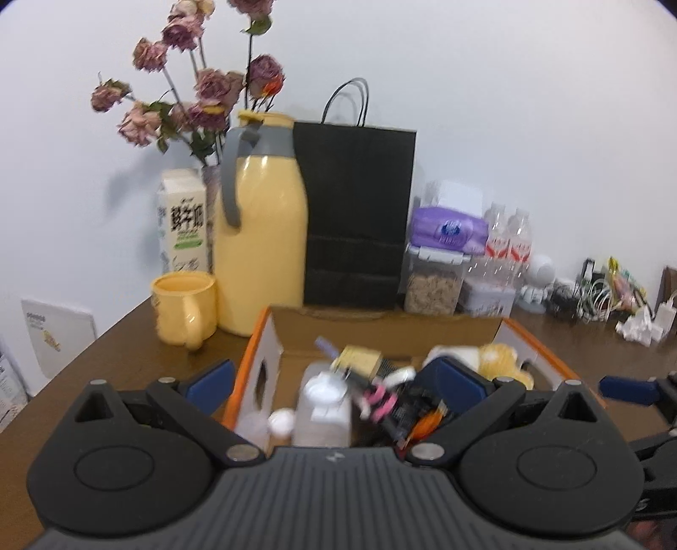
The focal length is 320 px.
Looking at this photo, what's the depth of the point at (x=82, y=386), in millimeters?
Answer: Around 264mm.
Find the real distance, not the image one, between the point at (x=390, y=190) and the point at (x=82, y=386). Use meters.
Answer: approx 0.537m
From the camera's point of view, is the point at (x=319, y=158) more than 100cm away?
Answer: no
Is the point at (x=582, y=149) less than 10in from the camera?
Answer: no
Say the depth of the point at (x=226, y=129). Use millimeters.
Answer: Estimated at 440mm.
